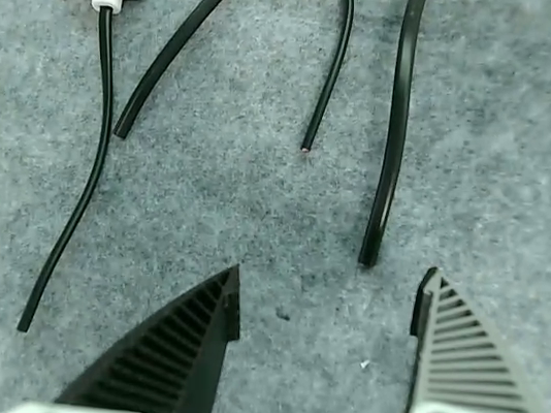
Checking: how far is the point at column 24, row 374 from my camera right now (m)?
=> 0.159 meters, roughly.
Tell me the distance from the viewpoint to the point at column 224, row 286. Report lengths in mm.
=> Around 122 millimeters.
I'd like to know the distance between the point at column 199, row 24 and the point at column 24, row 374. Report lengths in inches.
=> Roughly 5.5 inches in a straight line.
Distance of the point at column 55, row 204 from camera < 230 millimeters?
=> yes
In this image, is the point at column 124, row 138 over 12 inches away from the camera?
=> no
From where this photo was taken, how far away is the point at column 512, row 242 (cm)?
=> Estimated at 14.6 centimeters.
